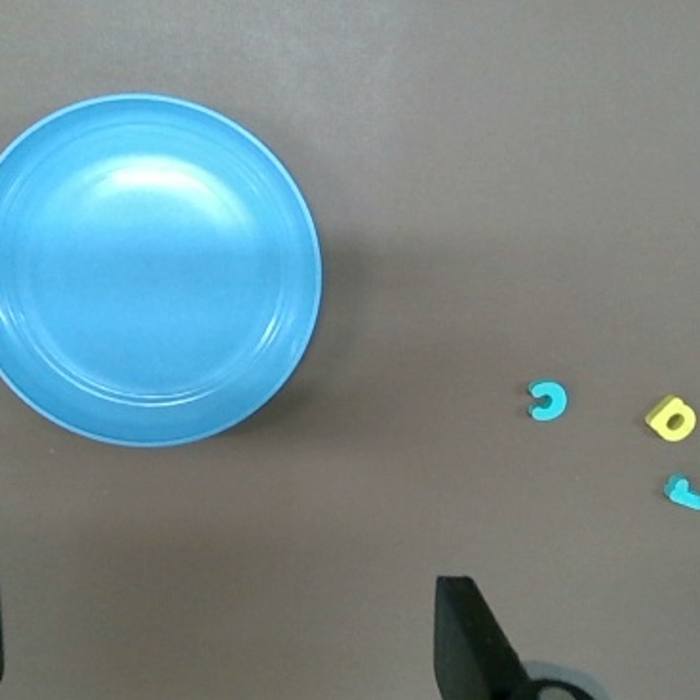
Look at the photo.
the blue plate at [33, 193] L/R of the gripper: Left.
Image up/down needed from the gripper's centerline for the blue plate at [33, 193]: Up.
